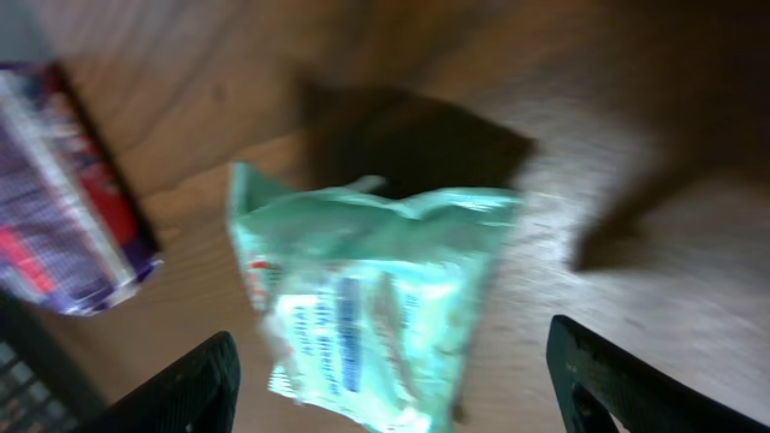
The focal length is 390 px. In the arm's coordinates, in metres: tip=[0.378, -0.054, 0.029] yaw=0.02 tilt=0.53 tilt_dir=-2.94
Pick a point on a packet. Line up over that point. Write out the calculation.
Packet: pixel (365, 265)
Going straight down, the gripper lands at: (400, 331)
Error right in the image: about -0.009 m
Error up in the image: about 0.020 m
Image right, in the arm's axes = (cos(yaw), sin(yaw)) = (cos(0.02), sin(0.02)) = (1.000, 0.020)
Image up, in the arm's axes = (-sin(yaw), cos(yaw)) = (-0.020, 1.000)
Move = error right * image right + error up * image up = -0.009 * (1.000, 0.020) + 0.020 * (-0.020, 1.000) = (-0.009, 0.020) m
New position = tip + move = (0.378, -0.054) + (-0.009, 0.020) = (0.369, -0.034) m
Length of the move = sqrt((-0.009)^2 + 0.020^2) = 0.022 m
Lined up already (within 0.02 m)? 0.022 >= 0.02, so no
